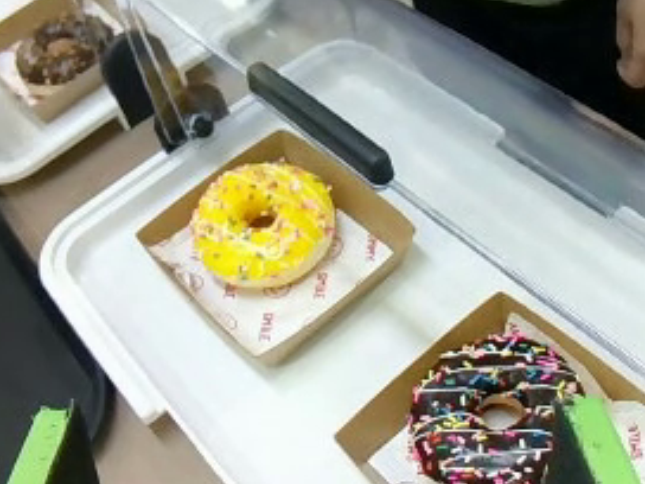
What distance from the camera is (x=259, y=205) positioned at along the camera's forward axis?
22.26 inches

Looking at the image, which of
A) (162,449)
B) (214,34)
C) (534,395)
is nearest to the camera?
(534,395)

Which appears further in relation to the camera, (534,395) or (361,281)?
(361,281)

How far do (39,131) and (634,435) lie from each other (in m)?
0.531

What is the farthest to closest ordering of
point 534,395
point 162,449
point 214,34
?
point 214,34 → point 162,449 → point 534,395

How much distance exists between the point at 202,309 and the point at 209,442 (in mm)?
89

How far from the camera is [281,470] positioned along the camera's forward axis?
1.572 ft

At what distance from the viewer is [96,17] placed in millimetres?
749

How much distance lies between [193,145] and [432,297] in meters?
0.218

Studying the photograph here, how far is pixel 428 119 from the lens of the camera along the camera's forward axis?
0.612m

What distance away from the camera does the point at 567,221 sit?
21.10 inches

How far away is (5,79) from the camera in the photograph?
0.751 m

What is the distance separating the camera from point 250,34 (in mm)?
596

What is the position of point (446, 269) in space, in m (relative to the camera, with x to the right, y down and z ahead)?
(0.079, 0.018, 0.540)

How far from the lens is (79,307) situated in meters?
0.557

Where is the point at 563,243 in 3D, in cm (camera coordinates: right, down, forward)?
(15.2, 0.2, 53.0)

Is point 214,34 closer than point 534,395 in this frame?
No

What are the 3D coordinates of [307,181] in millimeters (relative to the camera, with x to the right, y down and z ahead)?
(-10, -40, 570)

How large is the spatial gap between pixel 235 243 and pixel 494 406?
0.195m

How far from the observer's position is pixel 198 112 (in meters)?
0.607

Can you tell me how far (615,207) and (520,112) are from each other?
97 mm
